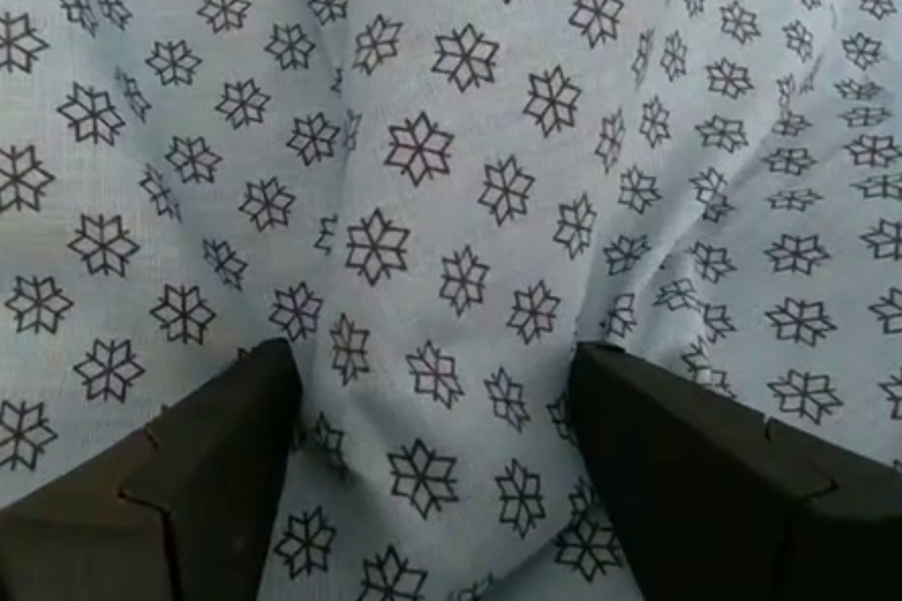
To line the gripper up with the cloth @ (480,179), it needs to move 0.3 in to the right.
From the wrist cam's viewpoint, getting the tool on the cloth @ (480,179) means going up.
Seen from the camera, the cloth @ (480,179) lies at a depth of 4.0 in.
